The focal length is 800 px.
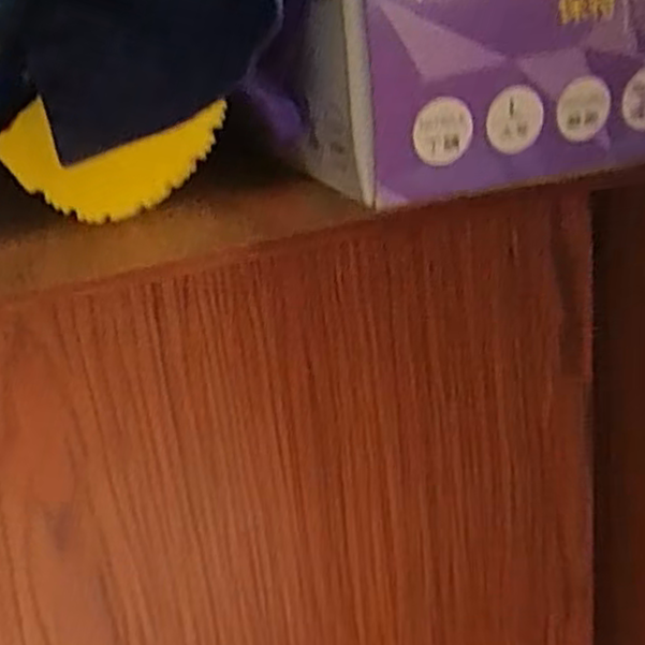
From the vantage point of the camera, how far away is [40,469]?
10.11 inches

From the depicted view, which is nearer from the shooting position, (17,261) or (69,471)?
(17,261)

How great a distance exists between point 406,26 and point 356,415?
6.19 inches

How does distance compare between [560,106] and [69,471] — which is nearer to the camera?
[560,106]

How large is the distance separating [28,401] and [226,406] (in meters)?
0.065

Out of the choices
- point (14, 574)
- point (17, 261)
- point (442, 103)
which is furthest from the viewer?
point (14, 574)

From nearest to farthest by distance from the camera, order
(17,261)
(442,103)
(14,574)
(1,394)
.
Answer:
(442,103)
(17,261)
(1,394)
(14,574)

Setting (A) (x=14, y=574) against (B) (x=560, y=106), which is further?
(A) (x=14, y=574)

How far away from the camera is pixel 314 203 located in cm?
23.1

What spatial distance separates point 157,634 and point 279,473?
0.231ft

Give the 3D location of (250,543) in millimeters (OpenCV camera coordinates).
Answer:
(-26, 80, 302)

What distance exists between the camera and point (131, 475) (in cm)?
27.3

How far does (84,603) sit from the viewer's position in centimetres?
28.1

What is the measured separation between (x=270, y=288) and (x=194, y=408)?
0.166 ft

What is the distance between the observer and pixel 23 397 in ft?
0.797

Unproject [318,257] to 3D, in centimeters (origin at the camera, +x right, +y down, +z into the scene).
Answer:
(-0.1, -2.1, 25.0)

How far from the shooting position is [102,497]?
271 mm

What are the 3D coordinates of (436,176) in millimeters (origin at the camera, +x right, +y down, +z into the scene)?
(29, -37, 199)

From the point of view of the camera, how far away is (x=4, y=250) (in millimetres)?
212

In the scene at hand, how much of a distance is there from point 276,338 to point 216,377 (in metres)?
0.024

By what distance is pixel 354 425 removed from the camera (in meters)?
0.301

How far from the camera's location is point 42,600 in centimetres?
27.4

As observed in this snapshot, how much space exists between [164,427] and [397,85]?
0.142m
